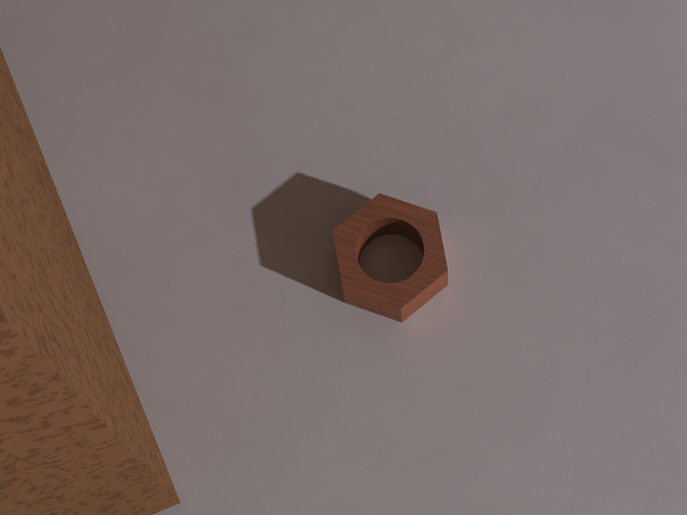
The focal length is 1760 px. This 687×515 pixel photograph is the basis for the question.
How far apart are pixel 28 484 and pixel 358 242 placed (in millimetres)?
144

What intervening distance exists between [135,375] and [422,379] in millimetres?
88

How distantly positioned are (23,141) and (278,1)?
108 mm

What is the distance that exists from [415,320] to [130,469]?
0.116m

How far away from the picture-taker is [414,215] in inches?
20.98

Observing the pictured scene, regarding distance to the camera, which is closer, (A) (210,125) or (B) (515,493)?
(B) (515,493)

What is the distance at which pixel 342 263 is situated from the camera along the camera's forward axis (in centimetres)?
53.0

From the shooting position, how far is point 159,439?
53.5 centimetres

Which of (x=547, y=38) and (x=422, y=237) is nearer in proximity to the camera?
(x=422, y=237)

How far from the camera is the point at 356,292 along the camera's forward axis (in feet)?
1.729

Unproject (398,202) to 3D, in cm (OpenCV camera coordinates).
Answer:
(1.7, -1.7, 53.4)

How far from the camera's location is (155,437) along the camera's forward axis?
53.5 centimetres

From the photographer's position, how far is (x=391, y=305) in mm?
525

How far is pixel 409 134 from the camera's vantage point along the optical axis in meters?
0.558

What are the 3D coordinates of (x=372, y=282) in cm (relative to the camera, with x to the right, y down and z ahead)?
(0.9, 0.7, 52.8)

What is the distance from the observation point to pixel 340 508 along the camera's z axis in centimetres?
52.6

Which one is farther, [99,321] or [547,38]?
[547,38]

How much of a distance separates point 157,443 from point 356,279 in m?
0.078

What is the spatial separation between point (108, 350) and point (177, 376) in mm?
43

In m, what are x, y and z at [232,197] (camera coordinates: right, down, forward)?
(-0.035, -0.019, 0.556)

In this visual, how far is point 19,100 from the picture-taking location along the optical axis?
1.842 feet
